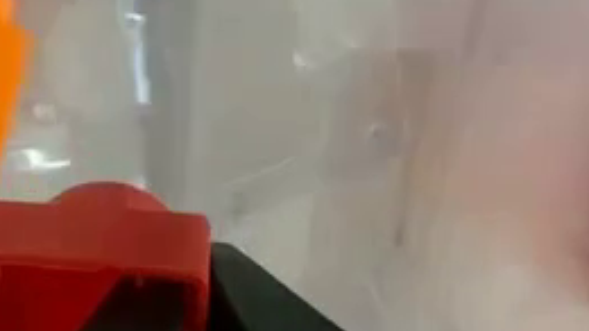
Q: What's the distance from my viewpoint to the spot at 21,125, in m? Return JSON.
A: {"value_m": 0.202}
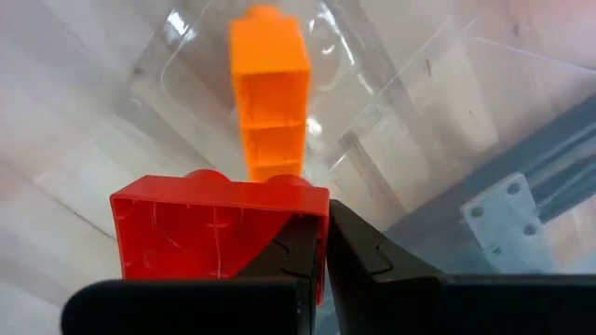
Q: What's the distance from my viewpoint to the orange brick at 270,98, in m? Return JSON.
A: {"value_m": 0.121}
